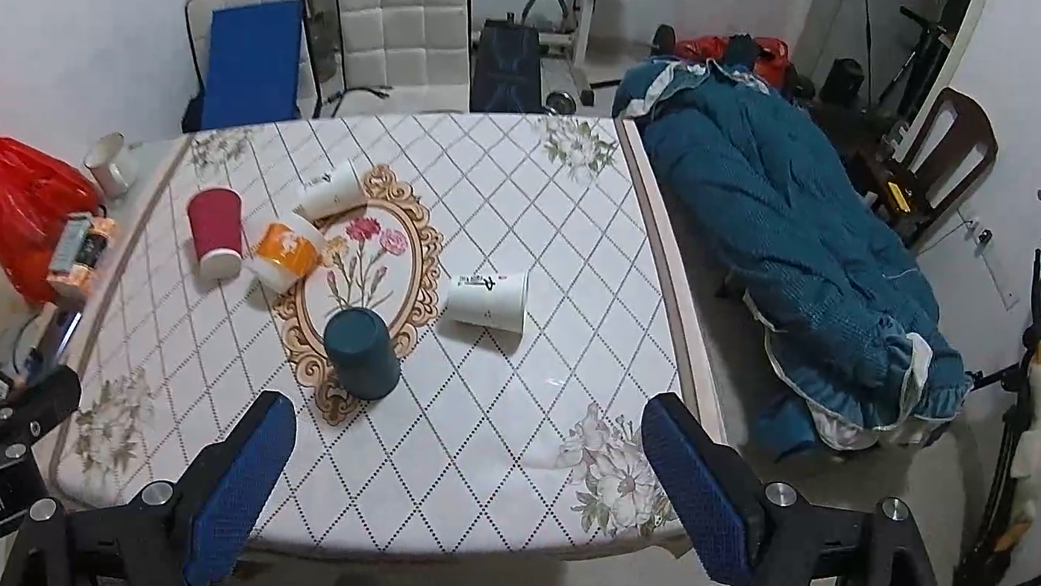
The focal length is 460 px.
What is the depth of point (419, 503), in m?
0.432
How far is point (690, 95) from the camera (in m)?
1.522
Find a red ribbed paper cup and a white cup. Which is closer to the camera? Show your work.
Red ribbed paper cup: at (215, 211), depth ≈ 56.9 cm
White cup: at (480, 298), depth ≈ 51.4 cm
Depths: 51.4 < 56.9
Answer: white cup
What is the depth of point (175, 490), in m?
0.073
